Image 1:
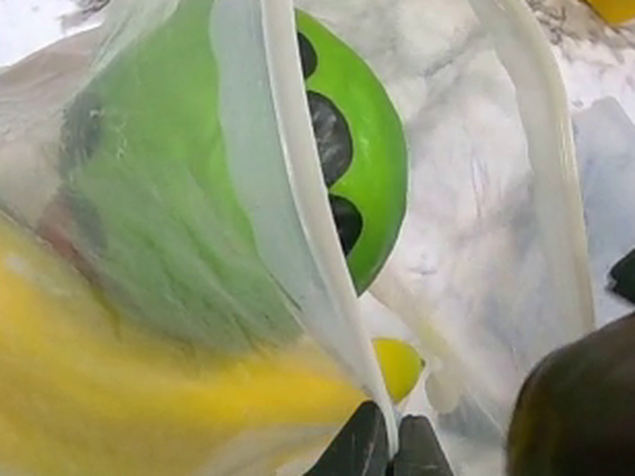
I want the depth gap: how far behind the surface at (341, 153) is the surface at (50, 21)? The surface at (50, 21) is farther by 204 millimeters.
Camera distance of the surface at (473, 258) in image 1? Maybe 495 millimeters.
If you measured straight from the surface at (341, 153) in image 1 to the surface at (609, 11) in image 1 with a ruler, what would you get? About 555 millimeters apart.
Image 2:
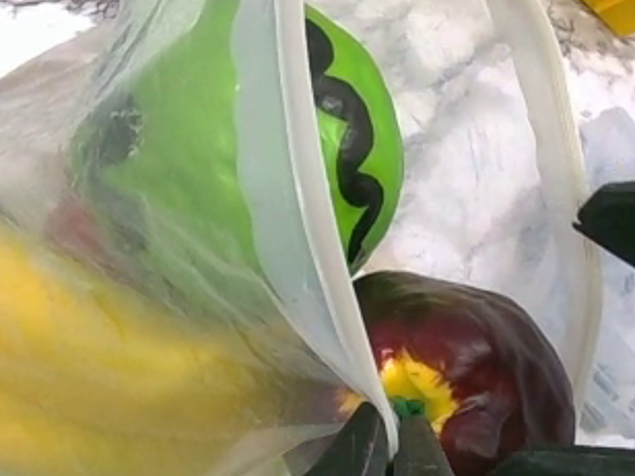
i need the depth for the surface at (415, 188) Roughly 489 millimeters.
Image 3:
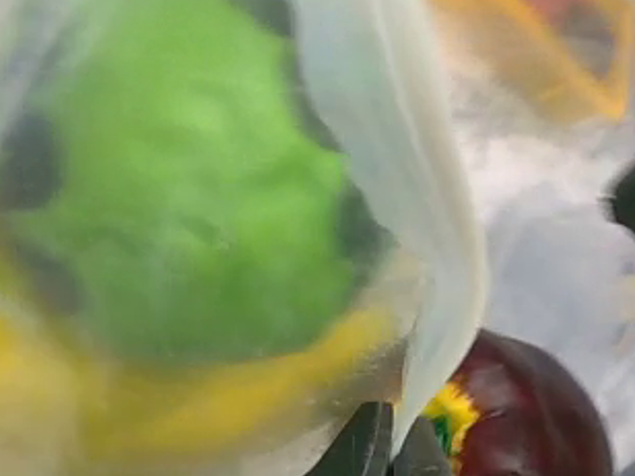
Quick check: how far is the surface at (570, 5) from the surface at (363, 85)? My estimate is 617 millimeters.
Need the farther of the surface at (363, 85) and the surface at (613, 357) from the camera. The surface at (613, 357) is deeper.
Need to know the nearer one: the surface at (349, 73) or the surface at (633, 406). The surface at (349, 73), I think.
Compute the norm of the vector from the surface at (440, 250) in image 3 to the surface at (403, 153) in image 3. They're about 17 millimeters apart.
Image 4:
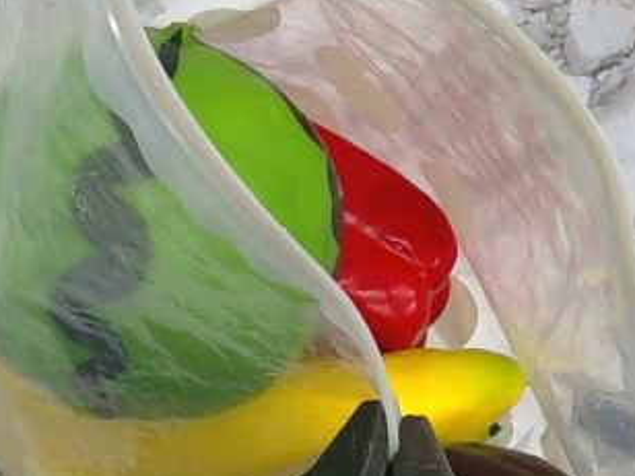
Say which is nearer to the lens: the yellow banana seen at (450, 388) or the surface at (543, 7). Going with the yellow banana seen at (450, 388).
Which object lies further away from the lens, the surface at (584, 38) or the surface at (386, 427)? the surface at (584, 38)
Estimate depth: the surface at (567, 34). Approximately 497 millimeters.
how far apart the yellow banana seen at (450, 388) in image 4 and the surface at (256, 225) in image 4 I'd say 92 millimeters.
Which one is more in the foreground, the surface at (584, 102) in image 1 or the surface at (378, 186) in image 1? It's the surface at (378, 186) in image 1.
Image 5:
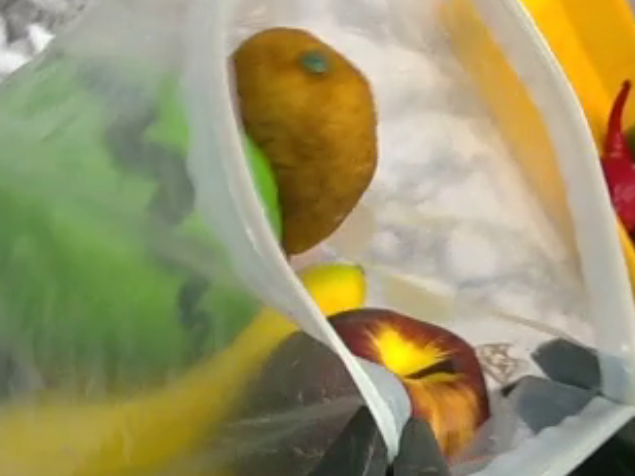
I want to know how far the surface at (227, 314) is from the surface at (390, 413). My estimate is 47 millimeters.
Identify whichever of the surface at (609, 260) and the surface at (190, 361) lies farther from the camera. My answer is the surface at (609, 260).
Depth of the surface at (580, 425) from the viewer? I'd say 196 millimeters.
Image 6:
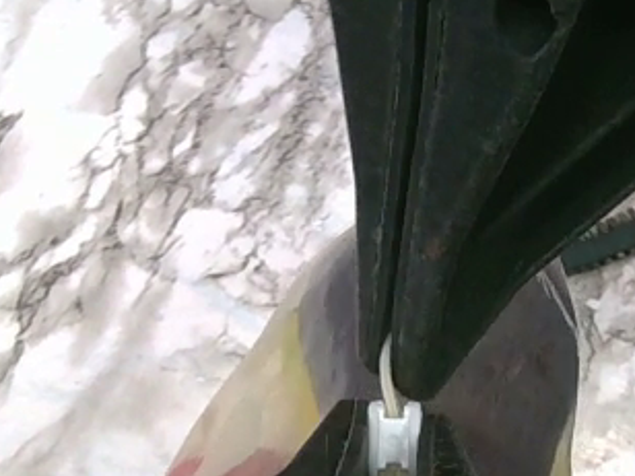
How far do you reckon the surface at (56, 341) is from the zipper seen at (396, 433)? Somewhere around 286 millimeters.
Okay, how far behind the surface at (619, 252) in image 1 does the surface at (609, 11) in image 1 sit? I'd say 91 millimeters.
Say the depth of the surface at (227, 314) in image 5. Looks like 165 millimeters.
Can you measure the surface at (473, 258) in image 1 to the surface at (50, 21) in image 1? 263 millimeters
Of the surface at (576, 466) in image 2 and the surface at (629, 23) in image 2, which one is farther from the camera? The surface at (629, 23) in image 2 is more distant.
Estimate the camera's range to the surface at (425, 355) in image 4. Roughly 218 millimeters from the viewpoint.
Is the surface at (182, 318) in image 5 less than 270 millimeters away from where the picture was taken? Yes
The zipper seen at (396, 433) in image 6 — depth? It's 128 millimeters away.
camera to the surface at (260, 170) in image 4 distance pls Maybe 158 millimeters.
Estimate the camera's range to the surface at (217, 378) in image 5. It's 172 millimeters away.
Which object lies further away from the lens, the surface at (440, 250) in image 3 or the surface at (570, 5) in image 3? It's the surface at (570, 5) in image 3.
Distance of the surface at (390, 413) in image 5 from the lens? Roughly 132 millimeters from the viewpoint.
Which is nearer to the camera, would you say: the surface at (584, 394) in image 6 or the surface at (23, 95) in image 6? The surface at (584, 394) in image 6, by the look of it.
